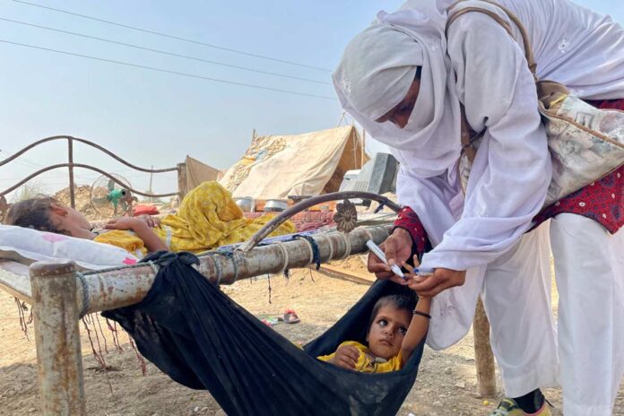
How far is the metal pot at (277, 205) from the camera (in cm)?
597.7
